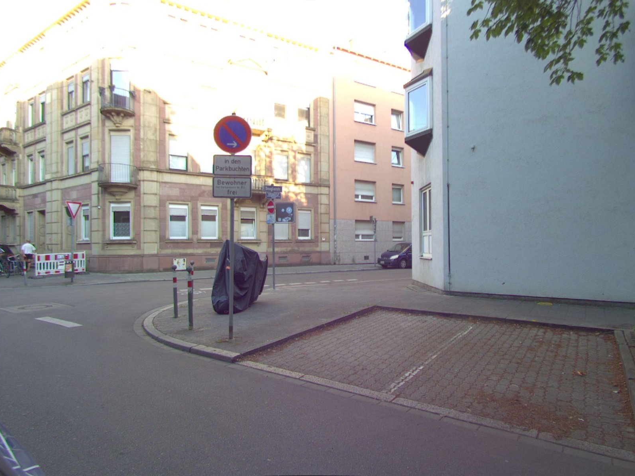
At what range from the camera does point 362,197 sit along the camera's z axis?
28.4 meters

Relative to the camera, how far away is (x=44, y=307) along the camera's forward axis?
9.75 meters

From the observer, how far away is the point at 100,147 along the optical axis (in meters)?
19.8

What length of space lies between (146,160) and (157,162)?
1.86 ft

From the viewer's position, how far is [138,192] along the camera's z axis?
1981cm

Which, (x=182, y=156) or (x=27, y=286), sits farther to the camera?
(x=182, y=156)

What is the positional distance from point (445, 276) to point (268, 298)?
469 cm

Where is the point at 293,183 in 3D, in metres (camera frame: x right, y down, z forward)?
(-1.51, -3.28, 24.68)

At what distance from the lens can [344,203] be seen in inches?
1054

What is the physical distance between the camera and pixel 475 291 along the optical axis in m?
9.62

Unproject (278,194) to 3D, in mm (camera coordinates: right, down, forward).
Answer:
(-1253, -1364, 12799)

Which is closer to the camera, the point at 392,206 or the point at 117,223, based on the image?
the point at 117,223

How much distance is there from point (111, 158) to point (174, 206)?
377 cm

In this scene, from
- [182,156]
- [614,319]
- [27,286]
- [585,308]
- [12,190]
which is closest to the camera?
[614,319]

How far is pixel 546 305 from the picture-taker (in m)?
8.43

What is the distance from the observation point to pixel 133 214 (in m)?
19.7

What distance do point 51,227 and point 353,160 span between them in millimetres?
19036

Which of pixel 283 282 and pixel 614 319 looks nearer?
pixel 614 319

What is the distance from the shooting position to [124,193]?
19.4m

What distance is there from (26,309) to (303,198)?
17.4 m

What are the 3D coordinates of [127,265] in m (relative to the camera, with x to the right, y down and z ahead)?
(-9.36, 1.31, 19.40)

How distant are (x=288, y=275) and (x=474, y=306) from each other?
41.3 feet

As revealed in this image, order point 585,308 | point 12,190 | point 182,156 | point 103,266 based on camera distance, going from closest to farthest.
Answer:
1. point 585,308
2. point 103,266
3. point 182,156
4. point 12,190
